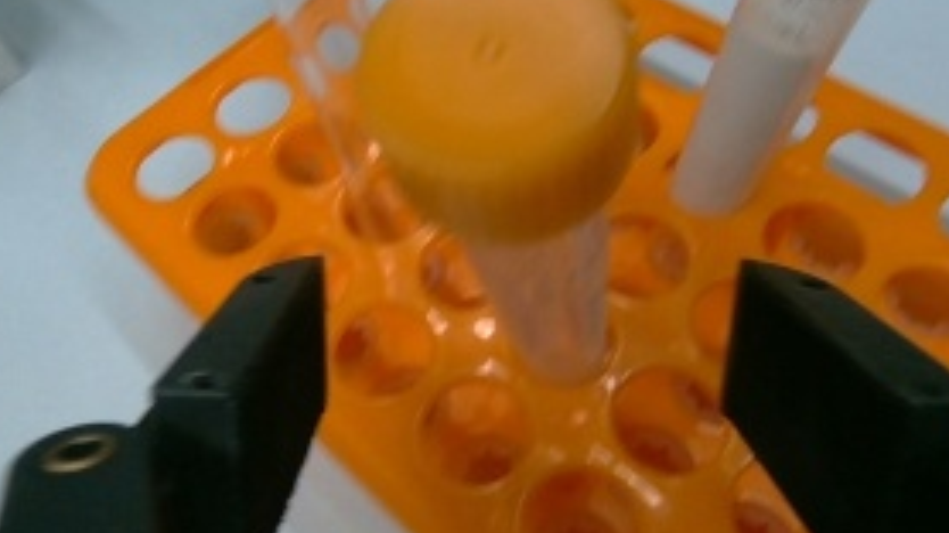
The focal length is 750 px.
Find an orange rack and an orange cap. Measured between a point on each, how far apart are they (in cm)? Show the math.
Orange rack: at (588, 497), depth ≈ 11.7 cm
Orange cap: at (496, 63), depth ≈ 5.2 cm
Difference in the image plane ≈ 5.5 cm
Depth difference = 11.7 - 5.2 = 6.5 cm
Straight-line distance = sqrt(difference in the image plane^2 + depth difference^2) = sqrt(5.5^2 + 6.5^2) = 8.5 cm
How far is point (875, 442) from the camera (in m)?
0.066
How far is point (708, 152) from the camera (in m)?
0.127
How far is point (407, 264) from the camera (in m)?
0.141
